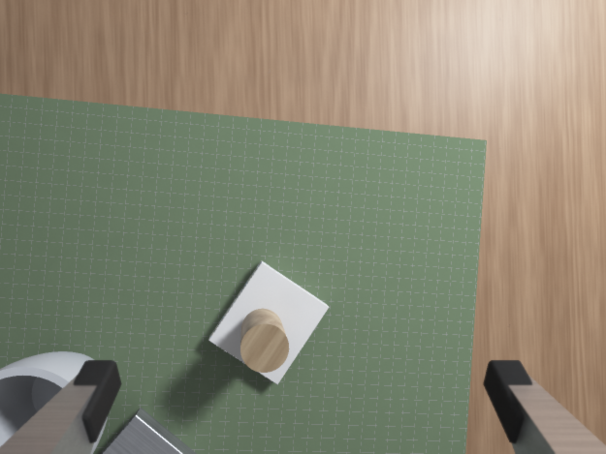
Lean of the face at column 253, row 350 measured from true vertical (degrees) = 90
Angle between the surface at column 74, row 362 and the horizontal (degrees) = 83
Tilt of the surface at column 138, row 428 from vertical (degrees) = 90
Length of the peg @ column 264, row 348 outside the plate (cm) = 5
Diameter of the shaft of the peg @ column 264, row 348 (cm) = 3
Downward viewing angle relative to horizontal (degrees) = 83
